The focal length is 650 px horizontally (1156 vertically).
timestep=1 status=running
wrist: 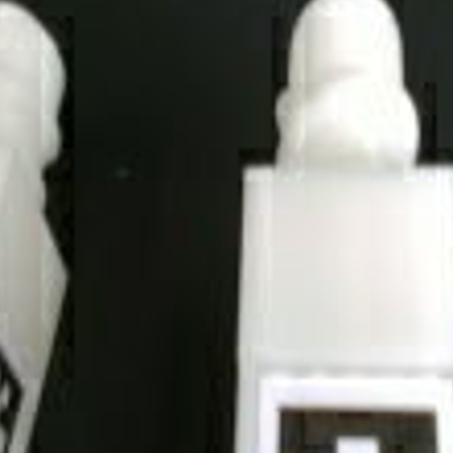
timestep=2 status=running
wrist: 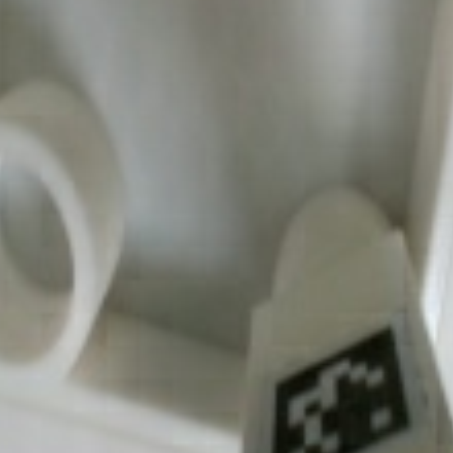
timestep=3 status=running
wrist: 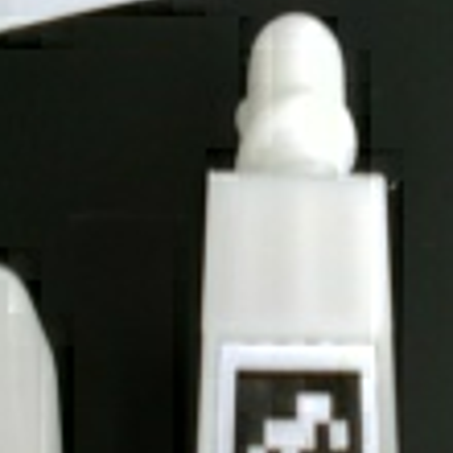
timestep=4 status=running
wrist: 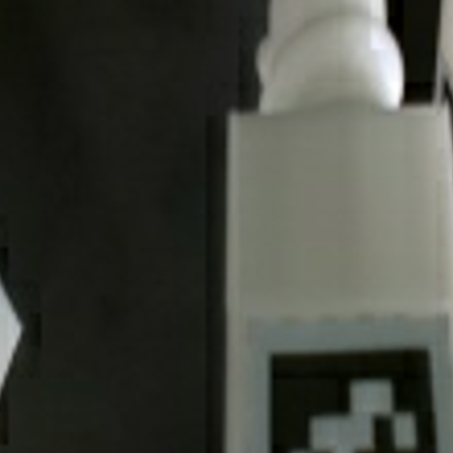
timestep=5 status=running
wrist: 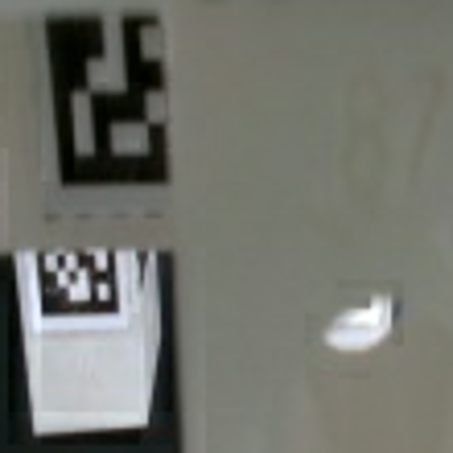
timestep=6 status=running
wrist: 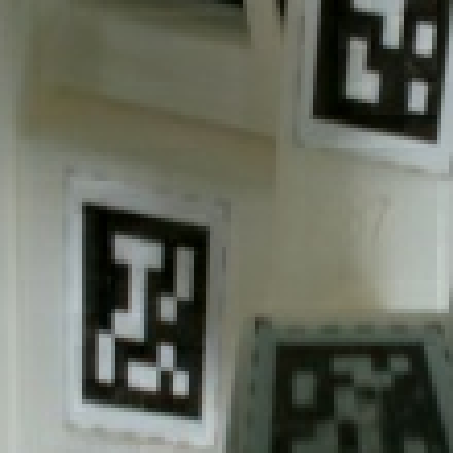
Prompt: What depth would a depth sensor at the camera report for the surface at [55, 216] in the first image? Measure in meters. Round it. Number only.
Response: 0.17

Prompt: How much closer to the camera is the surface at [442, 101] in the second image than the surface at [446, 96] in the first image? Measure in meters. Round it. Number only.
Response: 0.04

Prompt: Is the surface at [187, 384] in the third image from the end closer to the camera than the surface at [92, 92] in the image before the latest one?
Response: No.

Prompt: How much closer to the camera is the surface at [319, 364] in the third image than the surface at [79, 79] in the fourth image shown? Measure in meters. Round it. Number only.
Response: 0.07

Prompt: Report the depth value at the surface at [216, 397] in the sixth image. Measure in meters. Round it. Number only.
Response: 0.12

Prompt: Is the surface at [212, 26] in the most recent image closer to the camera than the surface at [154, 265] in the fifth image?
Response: Yes.

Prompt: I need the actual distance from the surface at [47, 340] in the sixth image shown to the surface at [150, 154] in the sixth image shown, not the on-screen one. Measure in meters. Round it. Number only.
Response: 0.03

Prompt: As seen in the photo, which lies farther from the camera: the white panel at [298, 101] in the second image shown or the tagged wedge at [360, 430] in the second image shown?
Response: white panel

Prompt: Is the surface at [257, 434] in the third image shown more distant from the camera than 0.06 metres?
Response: Yes.

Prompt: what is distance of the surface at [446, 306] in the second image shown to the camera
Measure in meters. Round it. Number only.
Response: 0.13

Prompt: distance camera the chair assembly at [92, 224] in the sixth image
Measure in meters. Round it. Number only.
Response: 0.11

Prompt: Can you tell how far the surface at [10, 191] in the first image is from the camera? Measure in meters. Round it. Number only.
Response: 0.14

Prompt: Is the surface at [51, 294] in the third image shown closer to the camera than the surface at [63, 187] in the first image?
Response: Yes.

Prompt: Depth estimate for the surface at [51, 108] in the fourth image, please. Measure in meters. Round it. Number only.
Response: 0.18

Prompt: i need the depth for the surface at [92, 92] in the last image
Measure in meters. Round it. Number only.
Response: 0.12

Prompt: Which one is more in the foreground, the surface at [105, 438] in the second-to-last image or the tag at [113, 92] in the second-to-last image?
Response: tag at [113, 92] in the second-to-last image

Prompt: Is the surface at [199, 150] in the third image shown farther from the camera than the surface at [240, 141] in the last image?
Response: Yes.

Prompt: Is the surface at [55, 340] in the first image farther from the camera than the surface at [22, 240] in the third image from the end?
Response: No.

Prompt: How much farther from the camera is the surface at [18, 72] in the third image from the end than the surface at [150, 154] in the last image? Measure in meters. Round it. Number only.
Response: 0.06

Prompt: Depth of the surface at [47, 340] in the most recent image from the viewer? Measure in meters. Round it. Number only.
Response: 0.12

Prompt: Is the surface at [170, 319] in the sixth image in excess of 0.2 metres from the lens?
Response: No.

